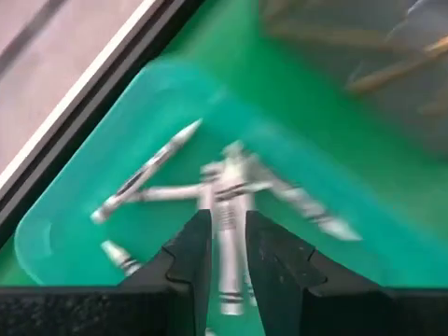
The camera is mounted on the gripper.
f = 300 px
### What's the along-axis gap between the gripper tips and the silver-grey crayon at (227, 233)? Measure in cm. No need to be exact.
6

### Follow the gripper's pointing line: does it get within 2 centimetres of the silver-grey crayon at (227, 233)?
no

